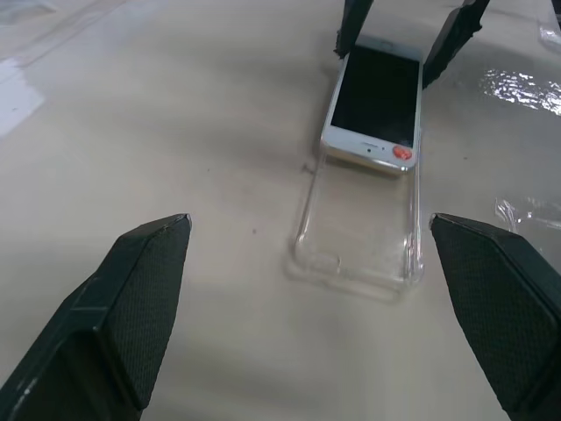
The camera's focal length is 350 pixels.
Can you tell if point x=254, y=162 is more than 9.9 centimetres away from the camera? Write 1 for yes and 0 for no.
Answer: 1
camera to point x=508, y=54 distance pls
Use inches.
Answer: 11.8 inches or so.
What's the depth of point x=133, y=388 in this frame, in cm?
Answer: About 6.4 centimetres.
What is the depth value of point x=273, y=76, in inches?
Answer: Roughly 9.7 inches from the viewpoint.
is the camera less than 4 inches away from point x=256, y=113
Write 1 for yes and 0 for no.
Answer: 0
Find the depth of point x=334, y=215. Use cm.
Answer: 17.9 centimetres.
